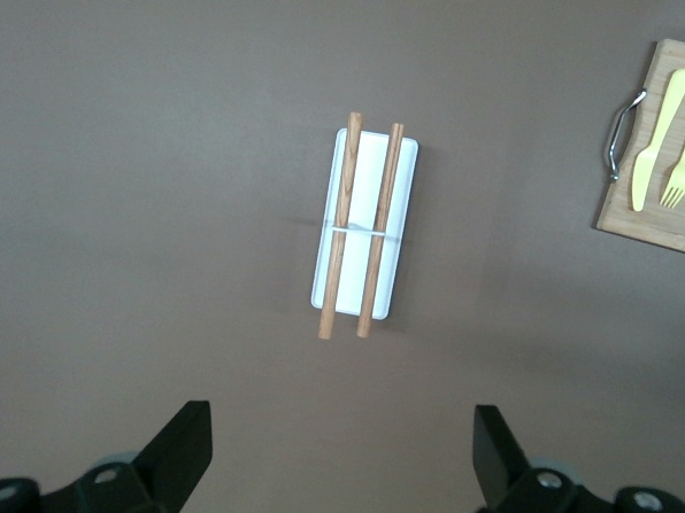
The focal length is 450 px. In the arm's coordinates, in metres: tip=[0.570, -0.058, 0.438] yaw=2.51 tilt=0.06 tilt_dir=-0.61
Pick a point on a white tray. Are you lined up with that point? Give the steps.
White tray: pixel (374, 142)
Where the gripper would land: (383, 280)
Offset right in the picture: about -0.008 m
Offset up in the picture: about 0.174 m
Picture right, in the arm's axes = (cos(yaw), sin(yaw)) = (cos(2.51), sin(2.51)) = (-0.807, 0.590)
Picture up, in the arm's axes = (-sin(yaw), cos(yaw)) = (-0.590, -0.807)
Move = offset right * picture right + offset up * picture up = -0.008 * (-0.807, 0.590) + 0.174 * (-0.590, -0.807) = (-0.096, -0.145) m
Target = tip + move = (0.570, -0.058) + (-0.096, -0.145) = (0.474, -0.203) m
Length of the move = sqrt((-0.096)^2 + (-0.145)^2) = 0.174 m
Lined up (within 0.02 m)? 0.174 >= 0.02, so no
